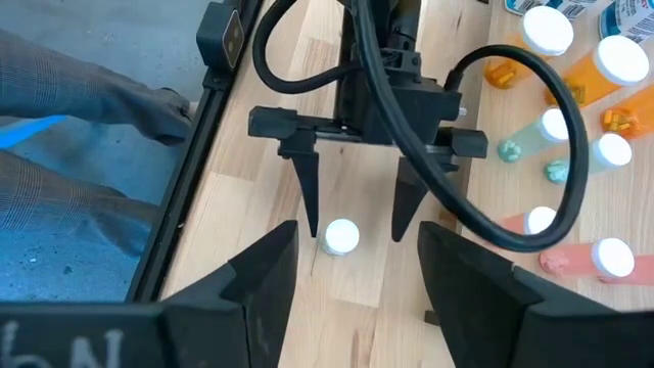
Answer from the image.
Viewed upside down, would the white cap at column 620, row 59 look lower in the photo than the orange bottle at column 627, row 119?
Yes
Pushing the white cap at column 620, row 59 from its left side in the image, would it travel toward the edge or the middle of the photo?
The edge
Answer false or true: in the wrist camera view, the gripper is to the right of the white cap at column 620, row 59.
False
Coming at the orange bottle at column 627, row 119 from the side opposite the gripper: is that from the left or right in the image?
Right
To bring the orange bottle at column 627, row 119 to the middle of the view, should the viewport pan right or left?
Right
